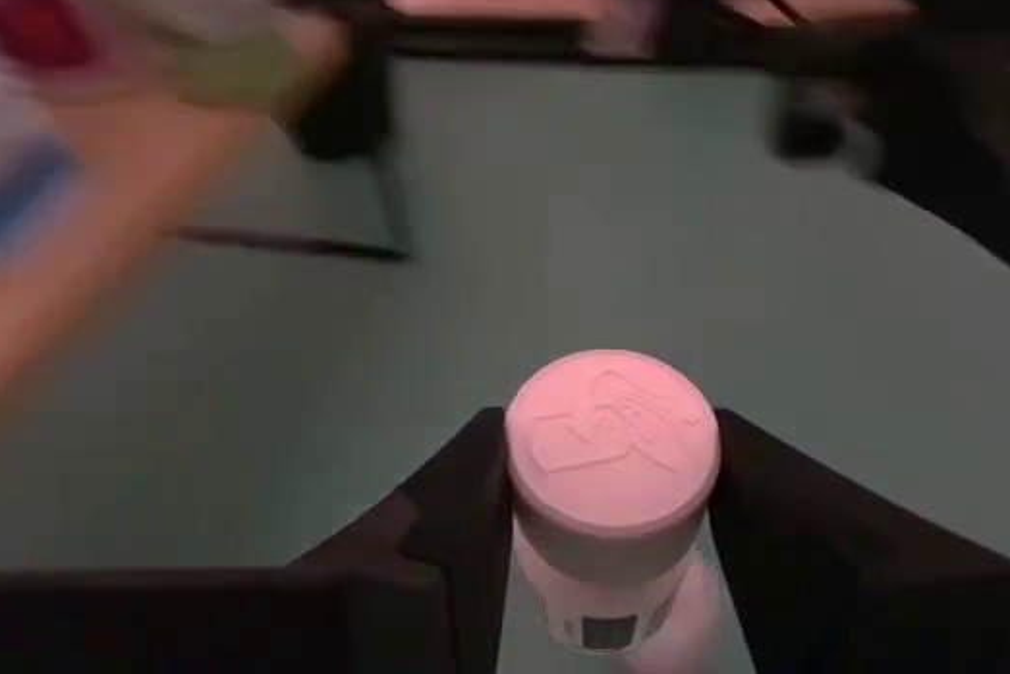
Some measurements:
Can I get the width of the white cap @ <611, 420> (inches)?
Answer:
Width-wise, the white cap @ <611, 420> comes in at 1.1 inches.
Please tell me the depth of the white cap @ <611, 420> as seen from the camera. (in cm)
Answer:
The white cap @ <611, 420> appears at a camera distance of 9.0 centimeters.
